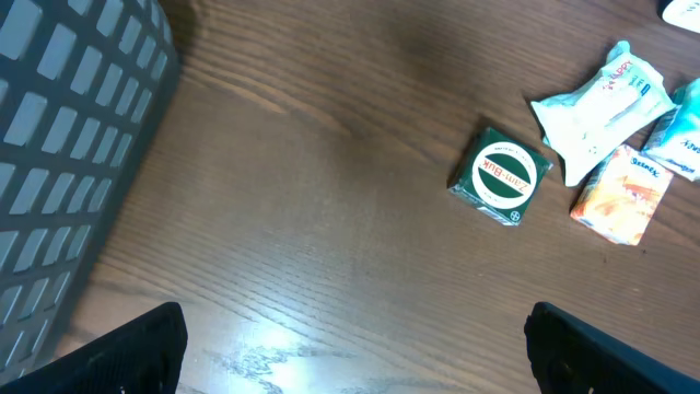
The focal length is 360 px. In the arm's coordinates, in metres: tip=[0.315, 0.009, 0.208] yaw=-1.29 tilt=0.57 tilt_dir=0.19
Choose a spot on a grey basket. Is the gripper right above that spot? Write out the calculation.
Grey basket: at (91, 69)
Where the gripper would land: (335, 263)
Gap right in the image ~ -0.142 m
Gap up in the image ~ 0.115 m
Image right, in the arm's axes = (cos(yaw), sin(yaw)) = (cos(-1.29), sin(-1.29)) = (0.277, -0.961)
Image up, in the arm's axes = (-sin(yaw), cos(yaw)) = (0.961, 0.277)
Move = gap right * image right + gap up * image up = -0.142 * (0.277, -0.961) + 0.115 * (0.961, 0.277) = (0.071, 0.168) m
Target = tip + move = (0.315, 0.009) + (0.071, 0.168) = (0.386, 0.177) m
Length of the move = sqrt(0.071**2 + 0.168**2) = 0.182 m
Lined up (within 0.02 m)? 0.182 >= 0.02, so no
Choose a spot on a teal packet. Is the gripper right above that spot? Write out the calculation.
Teal packet: at (504, 169)
Where the gripper would land: (335, 263)
Gap right in the image ~ 0.139 m
Gap up in the image ~ 0.081 m
Image right, in the arm's axes = (cos(yaw), sin(yaw)) = (cos(-1.29), sin(-1.29)) = (0.277, -0.961)
Image up, in the arm's axes = (-sin(yaw), cos(yaw)) = (0.961, 0.277)
Move = gap right * image right + gap up * image up = 0.139 * (0.277, -0.961) + 0.081 * (0.961, 0.277) = (0.116, -0.111) m
Target = tip + move = (0.315, 0.009) + (0.116, -0.111) = (0.431, -0.102) m
Length of the move = sqrt(0.116**2 + (-0.111)**2) = 0.161 m
Lined up (within 0.02 m)? 0.161 >= 0.02, so no
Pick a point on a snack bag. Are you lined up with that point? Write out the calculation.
Snack bag: at (588, 118)
Where the gripper would land: (335, 263)
Gap right in the image ~ 0.213 m
Gap up in the image ~ 0.126 m
Image right, in the arm's axes = (cos(yaw), sin(yaw)) = (cos(-1.29), sin(-1.29)) = (0.277, -0.961)
Image up, in the arm's axes = (-sin(yaw), cos(yaw)) = (0.961, 0.277)
Move = gap right * image right + gap up * image up = 0.213 * (0.277, -0.961) + 0.126 * (0.961, 0.277) = (0.180, -0.170) m
Target = tip + move = (0.315, 0.009) + (0.180, -0.170) = (0.495, -0.161) m
Length of the move = sqrt(0.180**2 + (-0.170)**2) = 0.248 m
Lined up (within 0.02 m)? 0.248 >= 0.02, so no
